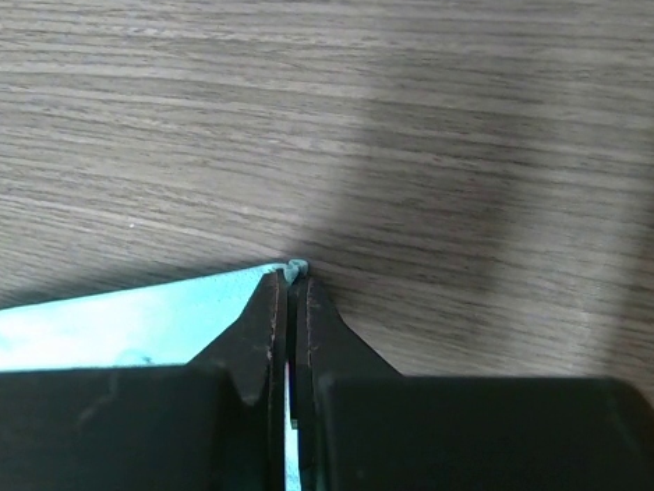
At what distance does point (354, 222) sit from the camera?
0.472 feet

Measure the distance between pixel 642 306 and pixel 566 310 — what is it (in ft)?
0.053

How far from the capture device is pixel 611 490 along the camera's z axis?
3.1 cm

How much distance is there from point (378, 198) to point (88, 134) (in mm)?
91

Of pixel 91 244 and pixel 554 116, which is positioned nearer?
pixel 554 116

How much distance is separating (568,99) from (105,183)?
0.426ft

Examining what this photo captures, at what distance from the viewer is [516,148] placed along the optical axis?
0.127m

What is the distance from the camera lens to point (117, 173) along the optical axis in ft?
0.532

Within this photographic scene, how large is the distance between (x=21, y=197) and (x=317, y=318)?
0.126 metres

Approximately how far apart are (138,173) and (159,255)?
2.6 centimetres

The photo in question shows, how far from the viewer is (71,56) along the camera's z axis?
15.5 centimetres

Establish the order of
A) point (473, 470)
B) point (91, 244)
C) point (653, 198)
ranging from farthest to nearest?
point (91, 244) > point (653, 198) > point (473, 470)

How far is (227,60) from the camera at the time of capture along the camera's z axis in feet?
0.464

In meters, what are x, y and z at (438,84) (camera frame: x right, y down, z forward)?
(0.026, -0.038, 0.128)

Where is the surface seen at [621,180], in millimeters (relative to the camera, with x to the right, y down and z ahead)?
(65, -14, 122)

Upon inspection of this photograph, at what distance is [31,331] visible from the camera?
0.612 feet

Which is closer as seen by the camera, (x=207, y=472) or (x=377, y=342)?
(x=207, y=472)

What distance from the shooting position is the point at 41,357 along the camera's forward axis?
0.187 metres

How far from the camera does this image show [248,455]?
0.173 feet

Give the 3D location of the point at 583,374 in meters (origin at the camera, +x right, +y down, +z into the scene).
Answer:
(0.065, 0.033, 0.142)

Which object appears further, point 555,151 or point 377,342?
point 377,342

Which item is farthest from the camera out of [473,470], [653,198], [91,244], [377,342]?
[91,244]
